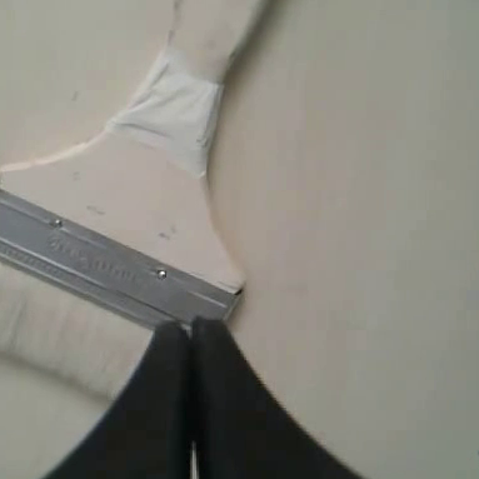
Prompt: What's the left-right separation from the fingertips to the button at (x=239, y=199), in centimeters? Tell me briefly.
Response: I can't find the button in this picture.

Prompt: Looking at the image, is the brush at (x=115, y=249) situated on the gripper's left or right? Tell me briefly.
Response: The brush at (x=115, y=249) lies to the gripper's left.

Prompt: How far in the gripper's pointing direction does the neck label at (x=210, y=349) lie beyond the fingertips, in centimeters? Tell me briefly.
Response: This image doesn't seem to have a neck label in it.

